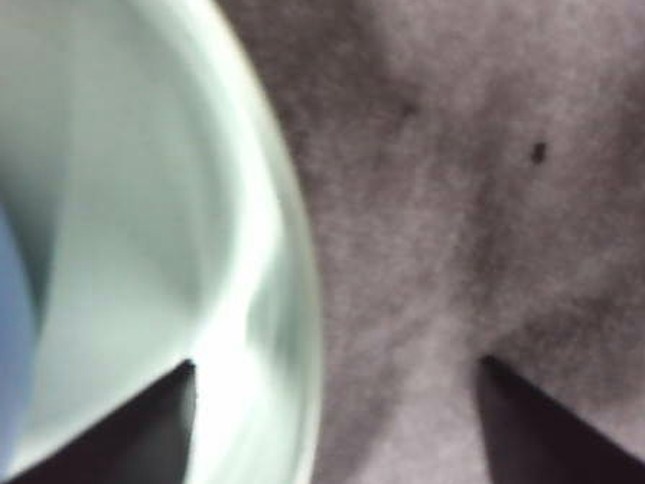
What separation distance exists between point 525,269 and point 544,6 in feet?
0.15

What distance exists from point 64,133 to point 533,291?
10.1 centimetres

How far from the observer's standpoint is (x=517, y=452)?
0.325 feet

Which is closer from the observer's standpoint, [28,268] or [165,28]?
[165,28]

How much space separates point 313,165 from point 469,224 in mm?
32

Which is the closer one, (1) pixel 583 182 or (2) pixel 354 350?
(1) pixel 583 182

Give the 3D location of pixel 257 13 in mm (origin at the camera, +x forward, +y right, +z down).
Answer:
(124, -12, -44)

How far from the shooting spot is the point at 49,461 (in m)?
0.09

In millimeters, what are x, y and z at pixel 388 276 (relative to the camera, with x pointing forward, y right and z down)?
(128, 13, 7)

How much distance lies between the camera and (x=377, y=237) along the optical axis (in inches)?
4.98

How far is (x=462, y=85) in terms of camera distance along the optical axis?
115 millimetres

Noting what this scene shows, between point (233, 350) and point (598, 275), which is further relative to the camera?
point (233, 350)

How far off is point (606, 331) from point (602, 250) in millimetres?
15

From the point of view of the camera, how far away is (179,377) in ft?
0.37

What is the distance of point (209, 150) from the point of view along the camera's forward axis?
128 millimetres

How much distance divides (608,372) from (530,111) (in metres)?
0.05

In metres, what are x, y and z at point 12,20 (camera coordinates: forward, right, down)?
(0.138, -0.065, -0.047)

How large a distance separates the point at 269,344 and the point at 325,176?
36mm

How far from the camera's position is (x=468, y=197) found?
4.68 inches

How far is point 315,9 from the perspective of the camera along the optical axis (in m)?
0.12

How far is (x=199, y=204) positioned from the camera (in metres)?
0.13
